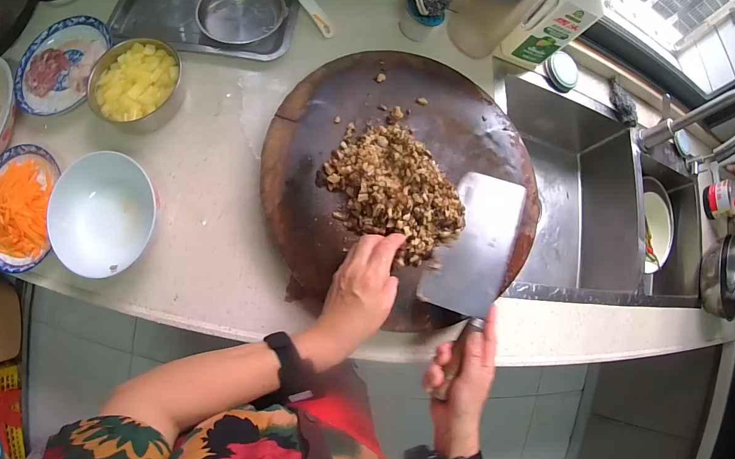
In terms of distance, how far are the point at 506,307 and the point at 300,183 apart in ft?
1.152

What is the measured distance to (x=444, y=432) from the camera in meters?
0.383

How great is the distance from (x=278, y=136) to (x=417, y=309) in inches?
11.04

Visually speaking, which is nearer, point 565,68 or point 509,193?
point 509,193

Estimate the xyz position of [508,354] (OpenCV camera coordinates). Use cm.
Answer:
(21.5, 19.0, 52.8)

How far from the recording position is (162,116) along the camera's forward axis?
0.448 meters

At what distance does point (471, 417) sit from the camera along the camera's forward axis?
1.240ft

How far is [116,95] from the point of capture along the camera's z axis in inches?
15.73

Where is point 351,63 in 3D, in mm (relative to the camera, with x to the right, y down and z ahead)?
(-18, -227, 487)

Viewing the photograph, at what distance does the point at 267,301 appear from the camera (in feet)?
1.507

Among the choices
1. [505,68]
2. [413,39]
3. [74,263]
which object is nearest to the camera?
[74,263]

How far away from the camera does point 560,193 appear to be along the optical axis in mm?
835

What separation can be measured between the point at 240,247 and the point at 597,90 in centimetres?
76.9

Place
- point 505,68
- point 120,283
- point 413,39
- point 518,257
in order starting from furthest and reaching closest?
point 505,68 → point 413,39 → point 518,257 → point 120,283

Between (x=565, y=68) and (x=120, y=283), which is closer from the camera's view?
(x=120, y=283)

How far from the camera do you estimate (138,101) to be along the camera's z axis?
40.9cm

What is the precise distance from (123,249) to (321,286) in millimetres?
253

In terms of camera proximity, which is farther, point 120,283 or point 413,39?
point 413,39

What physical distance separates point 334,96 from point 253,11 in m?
0.215

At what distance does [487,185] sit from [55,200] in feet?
1.815

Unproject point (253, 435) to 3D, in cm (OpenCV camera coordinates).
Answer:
(-7.9, 15.5, 24.4)

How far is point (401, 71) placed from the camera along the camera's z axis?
503 millimetres

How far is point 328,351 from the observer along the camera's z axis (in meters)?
0.358
